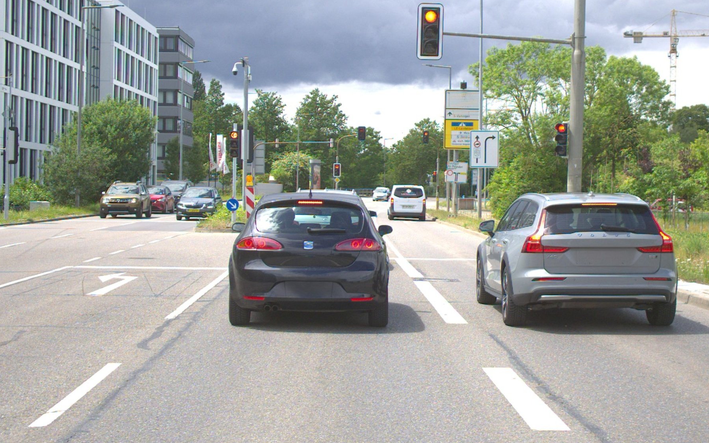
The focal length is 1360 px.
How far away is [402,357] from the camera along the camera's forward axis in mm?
12354

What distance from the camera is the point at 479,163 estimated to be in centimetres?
6476

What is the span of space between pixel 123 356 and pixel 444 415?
12.6 ft

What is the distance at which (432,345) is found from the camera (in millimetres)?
13308

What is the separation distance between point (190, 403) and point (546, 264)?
5.50 metres

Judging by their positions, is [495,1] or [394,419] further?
[495,1]

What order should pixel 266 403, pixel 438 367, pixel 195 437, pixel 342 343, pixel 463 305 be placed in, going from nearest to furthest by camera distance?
pixel 195 437 → pixel 266 403 → pixel 438 367 → pixel 342 343 → pixel 463 305

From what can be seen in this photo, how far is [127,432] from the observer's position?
8.45m

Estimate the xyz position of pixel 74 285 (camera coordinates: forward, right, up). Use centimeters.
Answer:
(2027, -419, -95)

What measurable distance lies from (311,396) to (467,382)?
149 centimetres

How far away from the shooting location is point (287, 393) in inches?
399

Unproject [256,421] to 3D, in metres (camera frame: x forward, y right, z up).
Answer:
(8.85, -0.64, -1.30)

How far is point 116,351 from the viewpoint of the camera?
12497mm

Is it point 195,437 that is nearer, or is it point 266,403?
point 195,437

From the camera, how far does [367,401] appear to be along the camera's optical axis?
9858 millimetres

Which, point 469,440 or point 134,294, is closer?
point 469,440

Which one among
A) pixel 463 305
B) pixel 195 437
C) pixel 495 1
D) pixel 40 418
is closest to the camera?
pixel 195 437

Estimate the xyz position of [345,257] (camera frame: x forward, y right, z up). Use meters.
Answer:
(13.97, -0.09, -0.37)

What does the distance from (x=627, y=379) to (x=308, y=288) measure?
3.98 meters

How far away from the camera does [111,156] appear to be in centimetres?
6651

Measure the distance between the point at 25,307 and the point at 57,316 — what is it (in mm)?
1120

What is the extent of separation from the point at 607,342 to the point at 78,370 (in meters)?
5.39

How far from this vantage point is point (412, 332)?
572 inches
